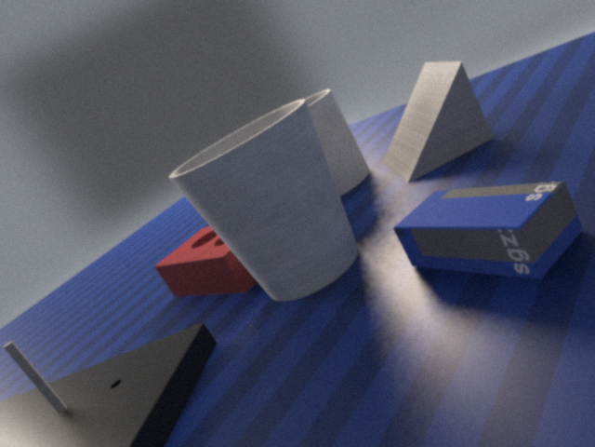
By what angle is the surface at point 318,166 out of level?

Approx. 82°.

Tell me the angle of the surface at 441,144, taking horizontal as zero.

Approx. 90°.

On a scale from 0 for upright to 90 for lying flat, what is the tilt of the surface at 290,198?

Approx. 8°.

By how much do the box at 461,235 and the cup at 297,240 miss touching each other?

Approx. 4.5 centimeters.

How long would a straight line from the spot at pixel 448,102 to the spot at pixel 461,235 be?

Approx. 17.3 centimeters.

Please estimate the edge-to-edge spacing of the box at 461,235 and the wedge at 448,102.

Approx. 10.7 centimeters.

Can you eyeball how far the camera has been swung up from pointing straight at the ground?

Approx. 74°.

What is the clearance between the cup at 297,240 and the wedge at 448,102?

Approx. 7.5 centimeters.

